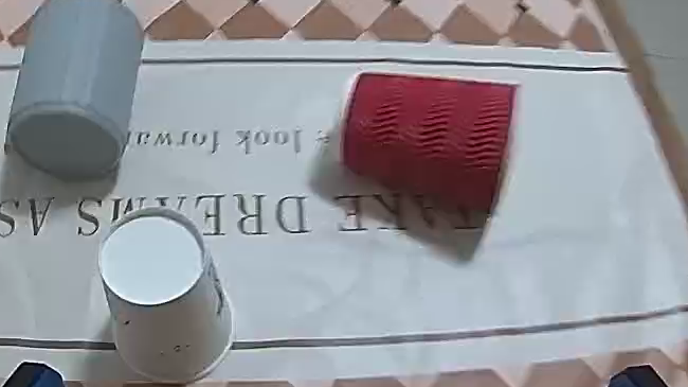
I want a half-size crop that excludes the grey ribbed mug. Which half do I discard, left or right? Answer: Left
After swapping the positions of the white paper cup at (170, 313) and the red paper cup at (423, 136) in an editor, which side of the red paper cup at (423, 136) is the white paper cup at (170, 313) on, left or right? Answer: Right
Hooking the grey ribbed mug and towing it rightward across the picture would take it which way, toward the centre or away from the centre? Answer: Toward the centre
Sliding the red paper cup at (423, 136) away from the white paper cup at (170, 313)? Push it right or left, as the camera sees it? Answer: Right
